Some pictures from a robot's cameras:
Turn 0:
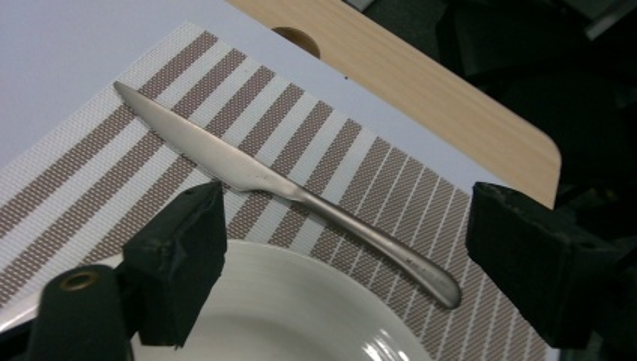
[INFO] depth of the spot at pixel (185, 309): 0.068 metres
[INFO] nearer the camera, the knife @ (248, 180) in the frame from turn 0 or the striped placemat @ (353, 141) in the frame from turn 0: The knife
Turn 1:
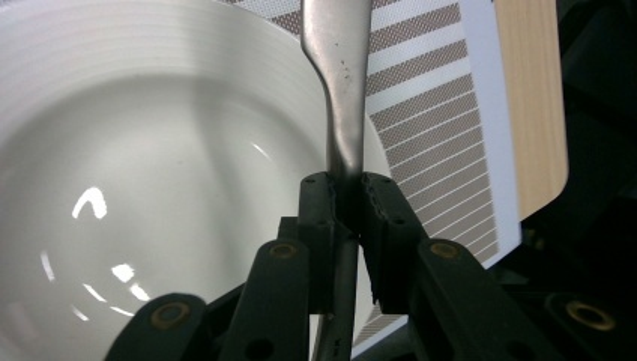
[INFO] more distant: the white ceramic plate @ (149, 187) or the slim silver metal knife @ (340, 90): The white ceramic plate
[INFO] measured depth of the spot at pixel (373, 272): 0.081 metres
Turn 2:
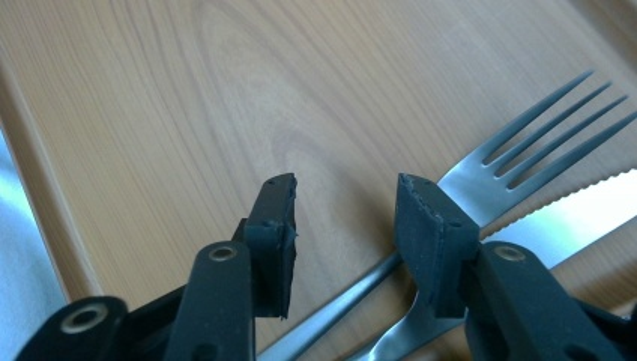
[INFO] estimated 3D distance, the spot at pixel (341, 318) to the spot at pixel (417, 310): 0.030 metres
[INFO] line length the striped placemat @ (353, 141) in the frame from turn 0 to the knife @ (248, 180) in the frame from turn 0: 0.073 metres
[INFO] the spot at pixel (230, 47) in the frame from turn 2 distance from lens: 0.157 metres
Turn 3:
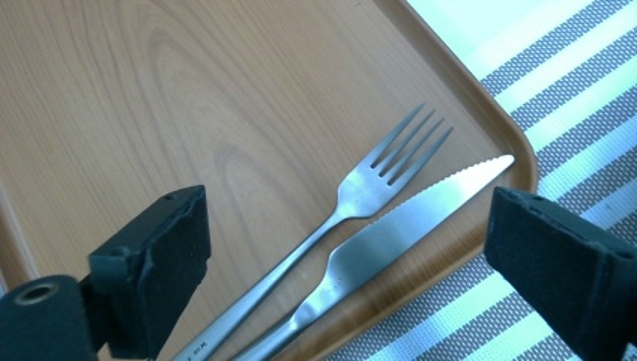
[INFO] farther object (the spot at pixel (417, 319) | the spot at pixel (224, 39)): The spot at pixel (224, 39)
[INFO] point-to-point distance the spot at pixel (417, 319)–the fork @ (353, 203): 0.062 metres
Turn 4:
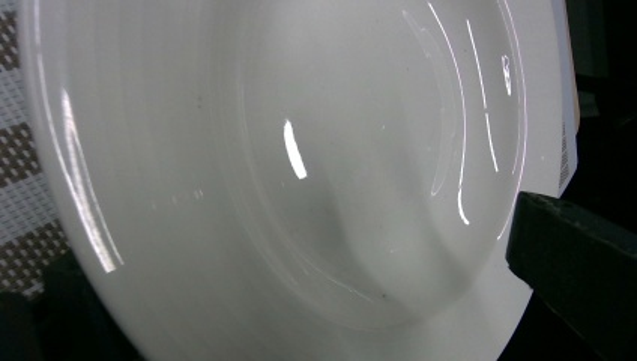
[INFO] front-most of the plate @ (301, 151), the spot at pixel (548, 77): The plate @ (301, 151)
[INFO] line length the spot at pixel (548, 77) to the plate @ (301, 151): 0.139 metres
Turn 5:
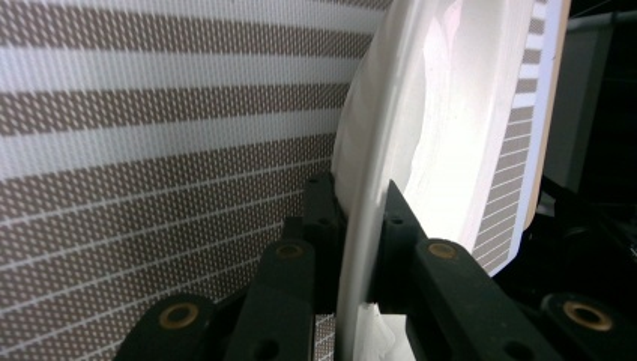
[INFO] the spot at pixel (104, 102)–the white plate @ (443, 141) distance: 0.164 metres
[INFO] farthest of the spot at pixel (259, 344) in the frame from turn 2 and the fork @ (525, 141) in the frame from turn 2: The spot at pixel (259, 344) in the frame from turn 2
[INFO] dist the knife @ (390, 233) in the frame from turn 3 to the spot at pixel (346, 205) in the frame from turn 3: 0.025 metres
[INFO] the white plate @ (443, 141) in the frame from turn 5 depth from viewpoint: 0.188 metres
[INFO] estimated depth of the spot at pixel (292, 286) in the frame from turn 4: 0.090 metres
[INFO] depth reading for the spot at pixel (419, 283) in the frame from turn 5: 0.068 metres
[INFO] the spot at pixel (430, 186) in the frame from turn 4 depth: 0.142 metres
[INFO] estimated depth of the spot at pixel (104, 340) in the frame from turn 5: 0.109 metres
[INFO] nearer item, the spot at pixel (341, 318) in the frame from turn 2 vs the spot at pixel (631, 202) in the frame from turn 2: The spot at pixel (631, 202) in the frame from turn 2
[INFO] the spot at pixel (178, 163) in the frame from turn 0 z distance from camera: 0.180 metres
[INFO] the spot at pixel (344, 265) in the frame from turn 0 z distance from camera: 0.180 metres
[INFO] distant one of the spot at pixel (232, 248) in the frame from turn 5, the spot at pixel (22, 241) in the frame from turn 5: The spot at pixel (232, 248) in the frame from turn 5
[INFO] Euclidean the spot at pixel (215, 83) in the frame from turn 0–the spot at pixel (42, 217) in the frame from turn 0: 0.115 metres
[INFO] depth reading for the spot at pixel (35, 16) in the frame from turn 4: 0.049 metres
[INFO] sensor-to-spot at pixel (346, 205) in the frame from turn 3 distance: 0.162 metres
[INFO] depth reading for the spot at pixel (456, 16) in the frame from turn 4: 0.145 metres
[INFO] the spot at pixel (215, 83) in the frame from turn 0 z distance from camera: 0.205 metres
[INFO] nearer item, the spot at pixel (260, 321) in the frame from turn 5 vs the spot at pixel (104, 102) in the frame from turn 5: The spot at pixel (260, 321) in the frame from turn 5
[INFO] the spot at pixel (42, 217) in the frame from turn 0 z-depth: 0.154 metres
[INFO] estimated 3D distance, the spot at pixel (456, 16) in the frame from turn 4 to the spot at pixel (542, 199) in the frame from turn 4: 0.100 metres
